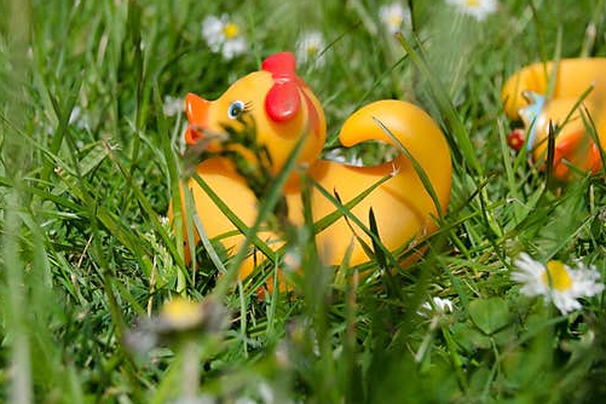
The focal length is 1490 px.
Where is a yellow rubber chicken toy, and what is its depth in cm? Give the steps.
Location: (341, 183)
Edge pixels: (186, 137), (448, 197)
Size in pixels = √((448 − 186)² + (197 − 137)²) = 269 px
Real size ≈ 6.8 cm
Distance = focal length × real size ÷ size in pixels = 1490 × 6.8 ÷ 269 = 37.7 cm
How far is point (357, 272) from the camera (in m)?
0.370
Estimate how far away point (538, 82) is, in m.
0.442
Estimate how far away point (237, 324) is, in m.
0.366
